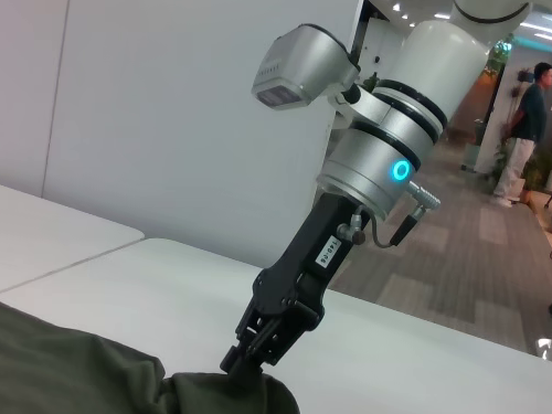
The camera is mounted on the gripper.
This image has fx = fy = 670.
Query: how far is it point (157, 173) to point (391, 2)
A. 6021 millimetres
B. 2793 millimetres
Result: A
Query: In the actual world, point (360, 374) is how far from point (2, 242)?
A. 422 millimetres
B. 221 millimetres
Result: A
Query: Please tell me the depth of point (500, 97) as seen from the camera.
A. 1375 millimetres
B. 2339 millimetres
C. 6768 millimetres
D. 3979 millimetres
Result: C
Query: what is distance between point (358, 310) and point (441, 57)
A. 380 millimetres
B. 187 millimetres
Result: A
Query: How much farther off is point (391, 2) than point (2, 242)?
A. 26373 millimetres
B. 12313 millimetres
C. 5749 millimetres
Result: C
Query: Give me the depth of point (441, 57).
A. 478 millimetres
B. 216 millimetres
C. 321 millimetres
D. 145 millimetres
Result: A
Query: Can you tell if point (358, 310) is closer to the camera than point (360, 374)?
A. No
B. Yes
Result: A
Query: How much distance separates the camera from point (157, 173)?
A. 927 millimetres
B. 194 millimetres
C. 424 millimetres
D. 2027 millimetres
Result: A
